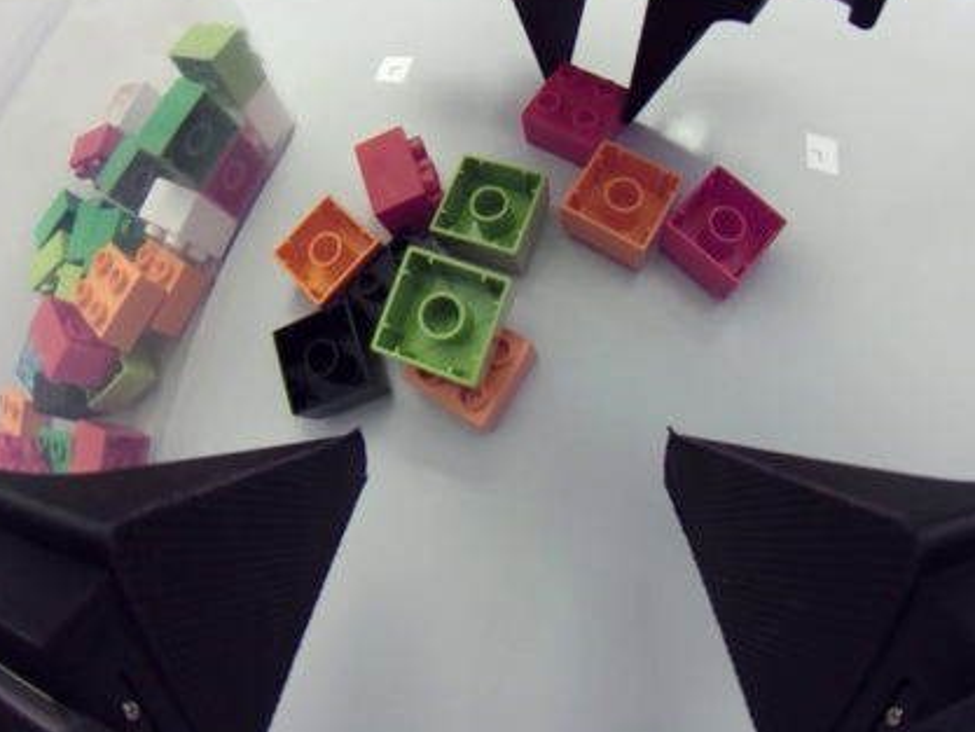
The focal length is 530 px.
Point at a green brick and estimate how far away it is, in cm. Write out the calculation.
Position in the image: (450, 298)
Edges: (390, 296), (495, 334)
Size in the image = sqrt((495 - 390)^2 + (334 - 296)^2) = 112 px
Real size ≈ 3.3 cm
Distance from the camera = focal length * real size / size in the image = 530 * 3.3 / 112 = 15.6 cm
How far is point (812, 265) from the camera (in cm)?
17.9
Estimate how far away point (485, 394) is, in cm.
16.1
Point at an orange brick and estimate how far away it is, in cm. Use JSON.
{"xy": [330, 244], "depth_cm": 18.6}
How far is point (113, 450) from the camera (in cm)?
16.3
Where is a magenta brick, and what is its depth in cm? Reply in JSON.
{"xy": [718, 232], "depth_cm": 17.6}
